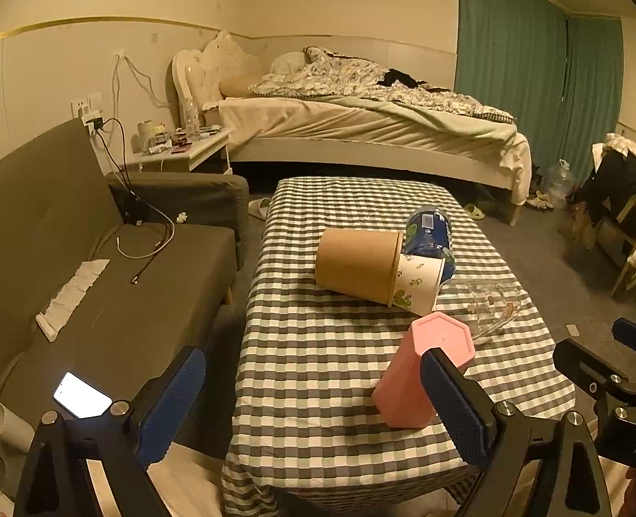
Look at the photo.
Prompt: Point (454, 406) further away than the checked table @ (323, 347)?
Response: no

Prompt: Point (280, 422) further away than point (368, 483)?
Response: yes

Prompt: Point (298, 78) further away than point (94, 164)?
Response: yes

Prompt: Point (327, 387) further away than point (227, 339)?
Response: no

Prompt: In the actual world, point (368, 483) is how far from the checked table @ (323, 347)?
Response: around 14.4 cm

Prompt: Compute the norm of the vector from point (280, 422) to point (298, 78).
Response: around 178.0 cm

